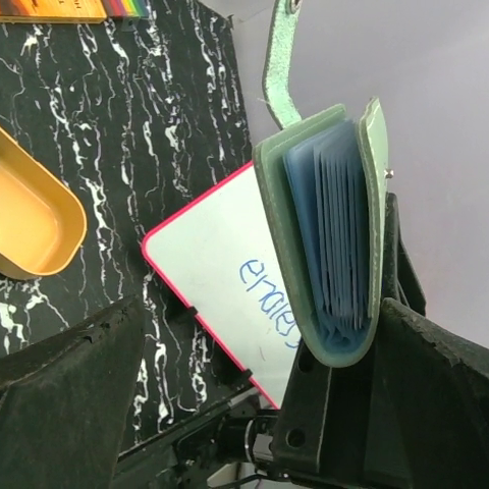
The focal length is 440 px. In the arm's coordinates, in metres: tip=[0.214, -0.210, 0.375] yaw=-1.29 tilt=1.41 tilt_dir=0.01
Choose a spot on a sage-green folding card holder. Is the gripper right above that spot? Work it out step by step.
Sage-green folding card holder: at (302, 290)
Going straight down, the gripper lands at: (259, 301)
Error right in the image ≈ -0.003 m
Error up in the image ≈ 0.000 m
Image right, in the arm's axes = (cos(yaw), sin(yaw)) = (cos(-1.29), sin(-1.29)) = (0.277, -0.961)
Image up, in the arm's axes = (-sin(yaw), cos(yaw)) = (0.961, 0.277)
Move = error right × image right + error up × image up = -0.003 × (0.277, -0.961) + 0.000 × (0.961, 0.277) = (-0.001, 0.003) m
Goal = tip + move = (0.214, -0.210) + (-0.001, 0.003) = (0.213, -0.207) m
Length of the move = √((-0.001)² + 0.003²) = 0.003 m
Lined up (within 0.02 m)? 0.003 < 0.02, so yes
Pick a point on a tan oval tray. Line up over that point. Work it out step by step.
Tan oval tray: at (17, 223)
Going straight down, the gripper lands at: (259, 301)
Error right in the image ≈ 0.089 m (measured parallel to the ground, though from here the point appears left of the landing spot)
Error up in the image ≈ 0.151 m
Image right, in the arm's axes = (cos(yaw), sin(yaw)) = (cos(-1.29), sin(-1.29)) = (0.277, -0.961)
Image up, in the arm's axes = (-sin(yaw), cos(yaw)) = (0.961, 0.277)
Move = error right × image right + error up × image up = 0.089 × (0.277, -0.961) + 0.151 × (0.961, 0.277) = (0.170, -0.044) m
Goal = tip + move = (0.214, -0.210) + (0.170, -0.044) = (0.384, -0.254) m
Length of the move = √(0.170² + (-0.044)²) = 0.176 m
Lined up before moving (within 0.02 m)? 0.176 ≥ 0.02, so no
